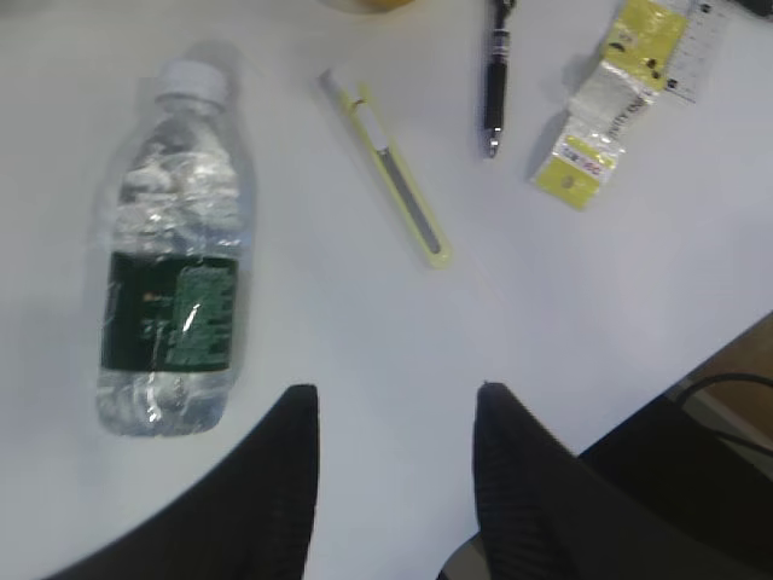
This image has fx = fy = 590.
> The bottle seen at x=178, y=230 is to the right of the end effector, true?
nope
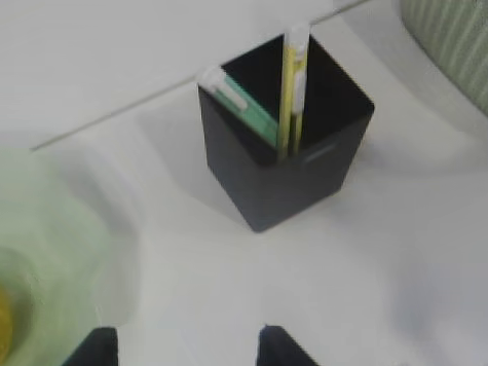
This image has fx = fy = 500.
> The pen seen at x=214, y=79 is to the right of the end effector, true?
yep
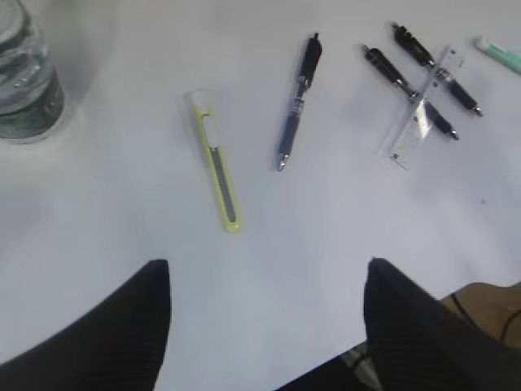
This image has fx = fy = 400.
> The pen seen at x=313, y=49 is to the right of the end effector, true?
yep
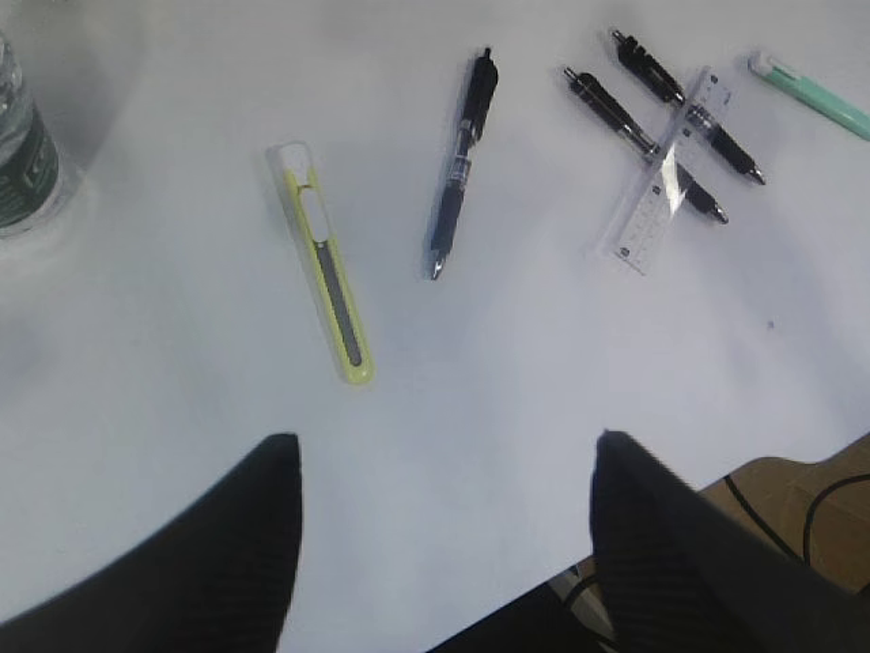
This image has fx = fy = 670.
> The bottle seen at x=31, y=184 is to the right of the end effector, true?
nope
